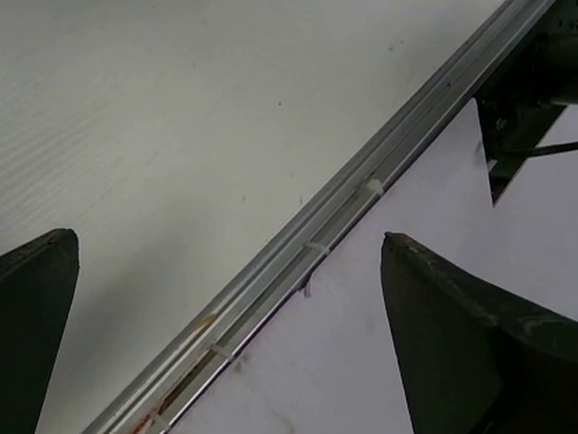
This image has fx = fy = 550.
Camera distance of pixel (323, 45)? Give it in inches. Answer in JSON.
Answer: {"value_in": 13.3}
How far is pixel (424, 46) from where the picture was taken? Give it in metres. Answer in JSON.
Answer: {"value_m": 0.409}
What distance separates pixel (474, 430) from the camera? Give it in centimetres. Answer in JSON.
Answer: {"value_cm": 9.3}
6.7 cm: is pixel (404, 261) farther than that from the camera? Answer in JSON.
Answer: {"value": true}
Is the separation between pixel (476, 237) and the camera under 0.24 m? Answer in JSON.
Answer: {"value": false}
